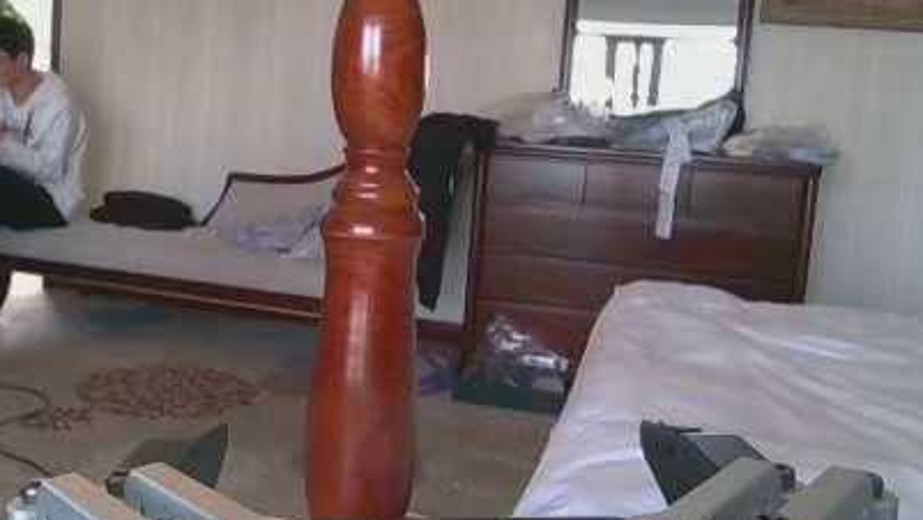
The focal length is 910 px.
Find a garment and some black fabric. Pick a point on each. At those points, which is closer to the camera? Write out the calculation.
Garment: pixel (44, 130), depth ~ 369.6 cm
Black fabric: pixel (443, 134), depth ~ 305.6 cm
Compare the depths: 305.6 < 369.6
Closer to the camera: black fabric
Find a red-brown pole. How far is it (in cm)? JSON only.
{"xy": [362, 406], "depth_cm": 76.0}
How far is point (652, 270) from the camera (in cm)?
320.0
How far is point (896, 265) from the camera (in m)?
3.420
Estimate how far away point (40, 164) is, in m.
3.678
